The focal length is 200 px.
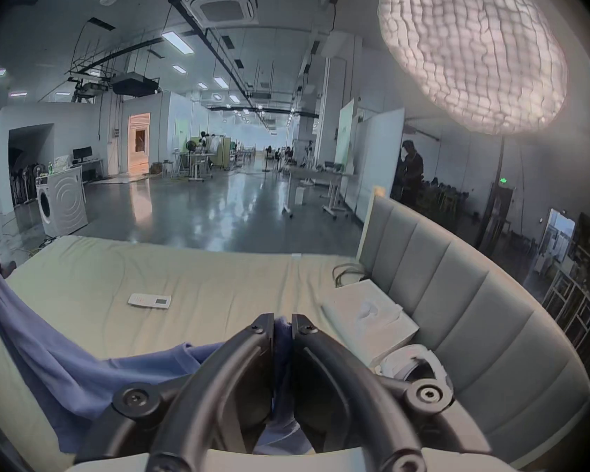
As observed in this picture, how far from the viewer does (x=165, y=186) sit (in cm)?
422.5

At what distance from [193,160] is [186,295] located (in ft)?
20.56

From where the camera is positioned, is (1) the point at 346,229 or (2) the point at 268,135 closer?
(1) the point at 346,229

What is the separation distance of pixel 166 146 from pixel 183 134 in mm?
821

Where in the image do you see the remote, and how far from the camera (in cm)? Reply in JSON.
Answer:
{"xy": [149, 300], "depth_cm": 54.1}

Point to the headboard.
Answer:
(454, 292)

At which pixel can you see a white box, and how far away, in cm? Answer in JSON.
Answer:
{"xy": [370, 318], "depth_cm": 53.5}

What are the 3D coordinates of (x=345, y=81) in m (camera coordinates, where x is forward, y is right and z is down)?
(4.643, 1.584, -4.583)

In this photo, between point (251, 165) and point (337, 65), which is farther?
point (251, 165)

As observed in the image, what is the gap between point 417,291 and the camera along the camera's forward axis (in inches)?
22.20

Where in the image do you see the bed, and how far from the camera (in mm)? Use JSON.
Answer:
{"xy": [199, 278], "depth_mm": 726}

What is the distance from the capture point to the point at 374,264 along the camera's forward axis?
86.2 cm

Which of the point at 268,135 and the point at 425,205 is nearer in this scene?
the point at 425,205

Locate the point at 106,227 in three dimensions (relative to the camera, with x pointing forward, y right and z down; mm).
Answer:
(1908, -2578, -116)

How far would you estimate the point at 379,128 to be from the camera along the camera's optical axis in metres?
2.64

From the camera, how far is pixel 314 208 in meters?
3.74

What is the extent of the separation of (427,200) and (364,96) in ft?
11.97

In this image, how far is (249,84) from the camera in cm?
586.5

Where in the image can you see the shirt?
[55, 358]

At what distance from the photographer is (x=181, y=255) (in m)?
0.84

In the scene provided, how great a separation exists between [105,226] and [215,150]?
490.0cm

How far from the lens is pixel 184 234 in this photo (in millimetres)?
2077
